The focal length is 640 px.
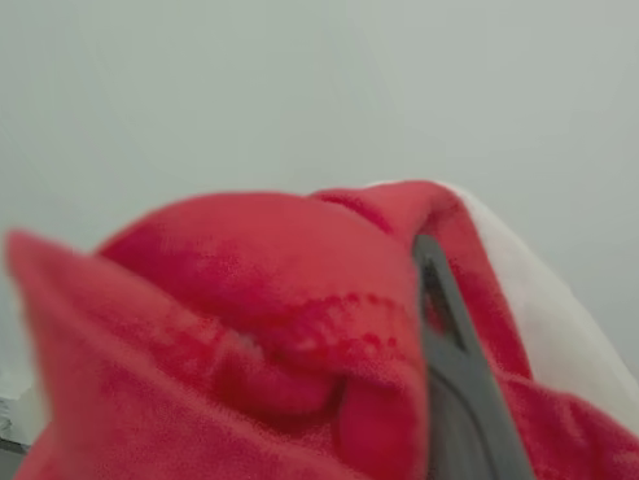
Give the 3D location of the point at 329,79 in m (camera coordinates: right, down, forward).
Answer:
(0.008, -0.149, 0.585)

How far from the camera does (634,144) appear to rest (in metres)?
0.47

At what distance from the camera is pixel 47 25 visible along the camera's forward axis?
2.402ft

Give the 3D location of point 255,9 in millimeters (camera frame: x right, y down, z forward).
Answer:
(-60, -216, 594)

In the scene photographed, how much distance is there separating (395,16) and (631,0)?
0.625 ft

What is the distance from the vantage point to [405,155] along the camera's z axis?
577 mm

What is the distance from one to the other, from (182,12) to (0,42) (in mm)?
279

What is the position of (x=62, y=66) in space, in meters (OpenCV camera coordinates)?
(-0.289, -0.197, 0.746)

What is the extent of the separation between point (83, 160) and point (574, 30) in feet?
1.91

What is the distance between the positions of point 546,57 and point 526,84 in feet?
0.09

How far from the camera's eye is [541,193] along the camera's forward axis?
52.6 centimetres

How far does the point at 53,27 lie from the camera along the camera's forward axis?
73.0cm

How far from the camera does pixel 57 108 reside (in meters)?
0.78

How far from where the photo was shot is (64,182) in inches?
32.37

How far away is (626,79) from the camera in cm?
45.6

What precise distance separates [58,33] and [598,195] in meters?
0.60

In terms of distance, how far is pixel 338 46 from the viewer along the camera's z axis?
567mm
